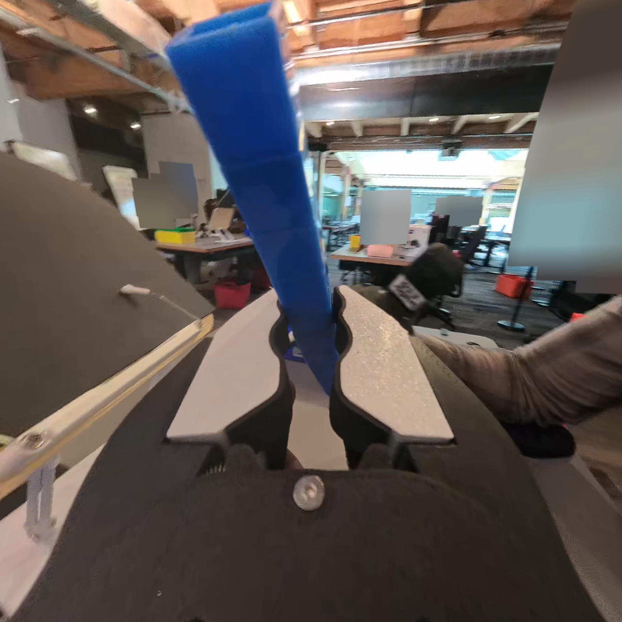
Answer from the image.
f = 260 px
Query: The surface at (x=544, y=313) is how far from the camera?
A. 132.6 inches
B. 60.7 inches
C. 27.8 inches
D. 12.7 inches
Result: A
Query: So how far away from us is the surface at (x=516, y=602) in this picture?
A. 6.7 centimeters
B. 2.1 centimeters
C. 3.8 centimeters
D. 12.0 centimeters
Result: C
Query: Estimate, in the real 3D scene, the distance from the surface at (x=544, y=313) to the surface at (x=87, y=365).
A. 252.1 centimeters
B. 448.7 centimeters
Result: B
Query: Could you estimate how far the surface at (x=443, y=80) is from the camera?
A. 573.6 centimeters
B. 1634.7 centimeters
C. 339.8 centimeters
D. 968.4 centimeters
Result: C
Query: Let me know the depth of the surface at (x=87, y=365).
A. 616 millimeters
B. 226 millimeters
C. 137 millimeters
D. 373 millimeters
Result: B
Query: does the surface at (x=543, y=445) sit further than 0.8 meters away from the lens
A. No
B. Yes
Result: A
